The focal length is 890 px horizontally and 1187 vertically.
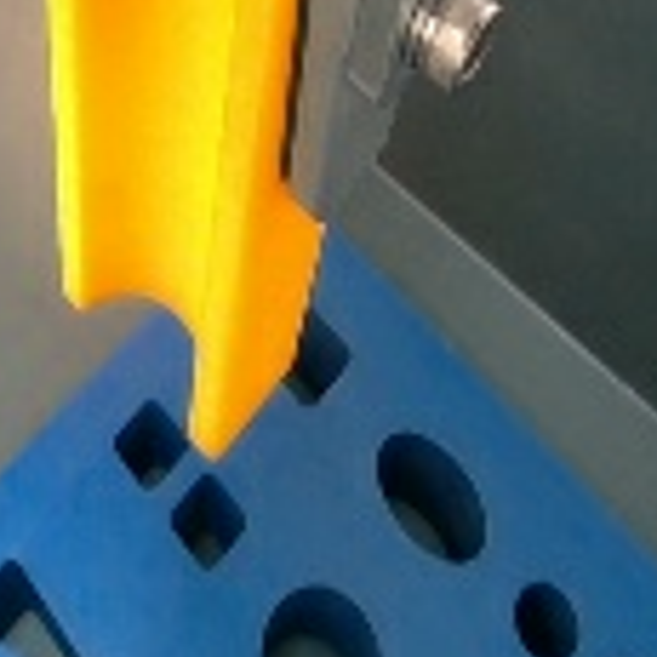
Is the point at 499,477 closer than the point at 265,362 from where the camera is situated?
No

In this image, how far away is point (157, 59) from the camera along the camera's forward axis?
15.2 centimetres

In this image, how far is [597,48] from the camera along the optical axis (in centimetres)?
37.2

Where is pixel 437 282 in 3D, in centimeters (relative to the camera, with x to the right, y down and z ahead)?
(5.2, -1.8, 45.9)

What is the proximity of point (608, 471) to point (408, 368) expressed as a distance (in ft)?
0.357

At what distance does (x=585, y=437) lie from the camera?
43.8 centimetres

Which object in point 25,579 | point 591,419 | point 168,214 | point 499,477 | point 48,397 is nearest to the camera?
point 168,214

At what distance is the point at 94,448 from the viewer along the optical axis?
0.348 meters

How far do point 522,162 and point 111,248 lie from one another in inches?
11.02

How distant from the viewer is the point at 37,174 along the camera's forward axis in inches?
17.79

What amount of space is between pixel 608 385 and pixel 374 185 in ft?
0.432

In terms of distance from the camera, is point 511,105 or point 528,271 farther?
point 528,271

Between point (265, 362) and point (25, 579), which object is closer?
point (265, 362)

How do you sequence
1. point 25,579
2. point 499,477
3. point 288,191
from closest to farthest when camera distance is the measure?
point 288,191, point 25,579, point 499,477

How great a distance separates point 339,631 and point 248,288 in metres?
0.230

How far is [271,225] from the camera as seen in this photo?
0.145m

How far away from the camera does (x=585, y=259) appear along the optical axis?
1.407 feet

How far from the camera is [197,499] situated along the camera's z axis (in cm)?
36.1

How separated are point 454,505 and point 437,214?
13.0 centimetres

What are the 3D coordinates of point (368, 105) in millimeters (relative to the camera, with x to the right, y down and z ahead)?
(5, -23, 123)

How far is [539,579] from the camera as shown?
35.6 centimetres

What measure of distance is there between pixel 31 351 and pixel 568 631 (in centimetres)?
24.5

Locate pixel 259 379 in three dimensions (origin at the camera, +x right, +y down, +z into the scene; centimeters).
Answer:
(-1.4, 0.7, 17.6)
